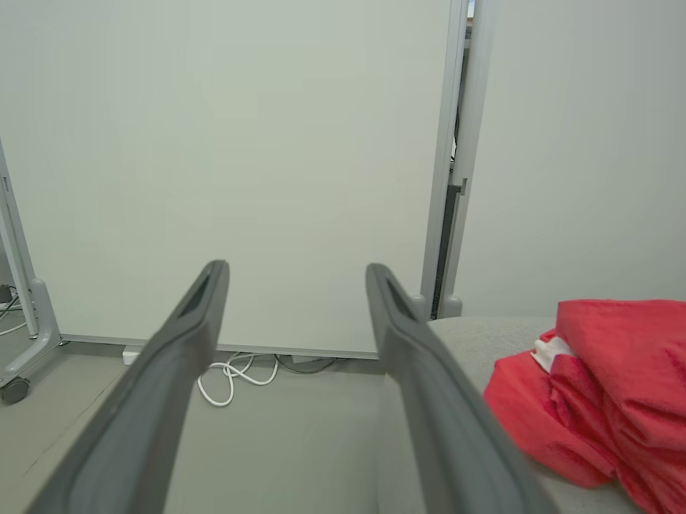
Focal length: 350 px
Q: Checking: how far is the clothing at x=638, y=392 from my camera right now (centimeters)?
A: 23.3 cm
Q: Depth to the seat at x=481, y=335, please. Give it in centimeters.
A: 46.6 cm
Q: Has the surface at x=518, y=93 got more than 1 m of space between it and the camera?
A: No
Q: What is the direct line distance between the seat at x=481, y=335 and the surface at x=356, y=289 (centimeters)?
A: 38.1 cm
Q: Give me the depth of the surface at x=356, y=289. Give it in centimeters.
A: 81.7 cm
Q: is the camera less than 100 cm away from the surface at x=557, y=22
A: Yes
